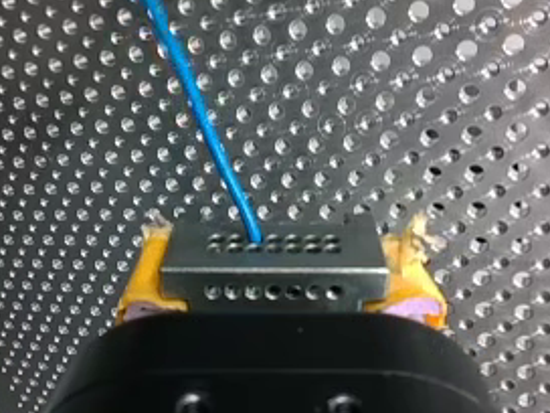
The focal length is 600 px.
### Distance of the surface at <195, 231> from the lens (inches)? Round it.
It's 5 inches away.

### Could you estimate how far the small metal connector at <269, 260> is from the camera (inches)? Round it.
5 inches from the camera.

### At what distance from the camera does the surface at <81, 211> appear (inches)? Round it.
Approximately 17 inches.

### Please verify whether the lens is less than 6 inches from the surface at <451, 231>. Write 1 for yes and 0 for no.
0

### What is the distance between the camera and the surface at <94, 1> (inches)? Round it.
14 inches from the camera.

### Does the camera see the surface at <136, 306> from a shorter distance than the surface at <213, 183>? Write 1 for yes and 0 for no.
1

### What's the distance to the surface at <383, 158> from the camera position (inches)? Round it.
Depth: 13 inches.

